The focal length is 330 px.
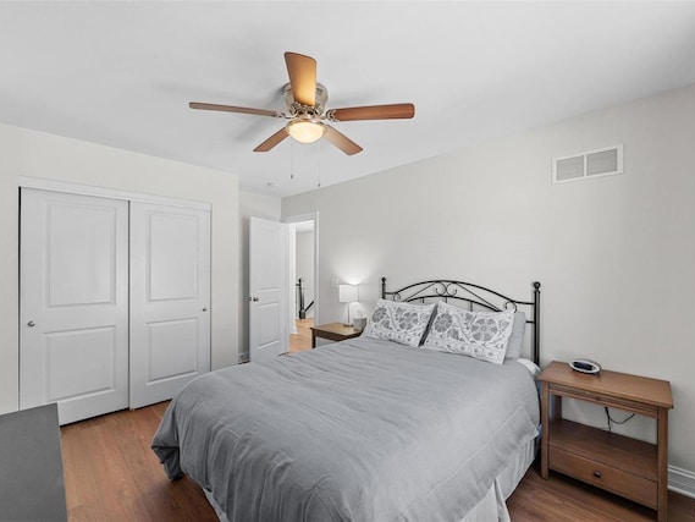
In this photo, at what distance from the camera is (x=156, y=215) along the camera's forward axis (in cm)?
341

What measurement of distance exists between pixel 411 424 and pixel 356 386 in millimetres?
490

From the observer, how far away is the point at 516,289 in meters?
2.87

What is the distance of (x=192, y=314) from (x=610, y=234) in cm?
389

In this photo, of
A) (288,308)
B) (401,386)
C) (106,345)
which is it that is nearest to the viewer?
(401,386)

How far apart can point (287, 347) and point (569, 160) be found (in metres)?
4.17

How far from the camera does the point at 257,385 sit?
6.41 feet

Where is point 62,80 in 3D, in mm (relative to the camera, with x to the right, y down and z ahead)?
(-1744, -1105, 1994)

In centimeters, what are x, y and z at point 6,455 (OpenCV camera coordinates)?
(-91, 52, 87)

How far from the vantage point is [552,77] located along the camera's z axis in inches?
80.5

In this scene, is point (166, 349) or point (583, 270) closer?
point (583, 270)

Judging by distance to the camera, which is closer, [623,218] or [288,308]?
[623,218]

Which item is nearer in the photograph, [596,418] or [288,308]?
[596,418]

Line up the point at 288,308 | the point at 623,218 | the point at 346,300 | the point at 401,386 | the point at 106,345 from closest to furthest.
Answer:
the point at 401,386 → the point at 623,218 → the point at 106,345 → the point at 346,300 → the point at 288,308

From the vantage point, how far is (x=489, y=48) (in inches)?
69.1

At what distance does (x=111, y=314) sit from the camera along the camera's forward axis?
10.2ft

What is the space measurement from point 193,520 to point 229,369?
813 mm

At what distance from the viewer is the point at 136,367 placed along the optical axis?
3.26m

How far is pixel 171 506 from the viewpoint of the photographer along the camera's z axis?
6.36 ft

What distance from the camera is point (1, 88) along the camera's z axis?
2080 millimetres

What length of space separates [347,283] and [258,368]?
222cm

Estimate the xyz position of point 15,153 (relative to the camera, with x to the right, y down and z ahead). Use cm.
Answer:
(-269, -87, 263)

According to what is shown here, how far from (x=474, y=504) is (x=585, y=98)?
8.39 feet
